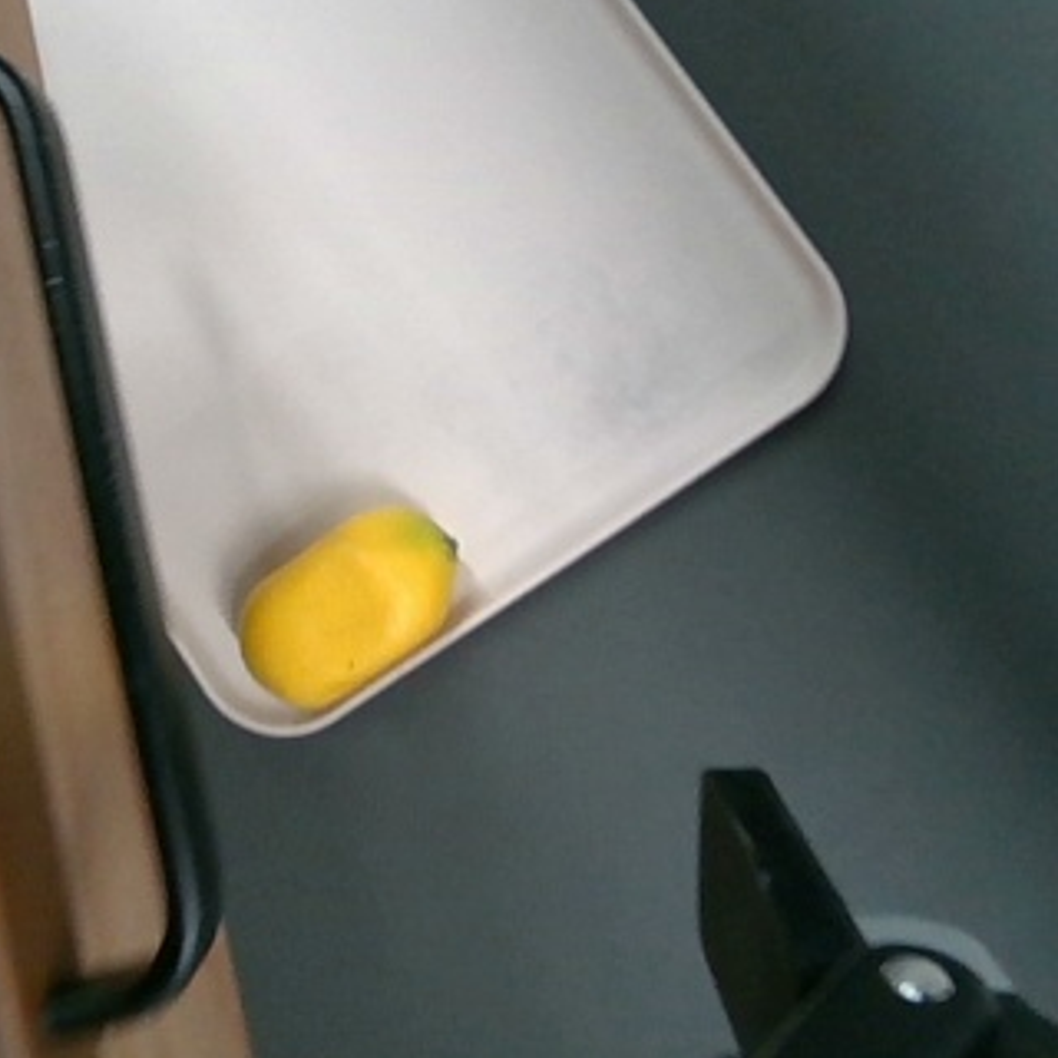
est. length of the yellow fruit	8.2 centimeters
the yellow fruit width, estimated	5.0 centimeters
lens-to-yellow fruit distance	43.0 centimeters
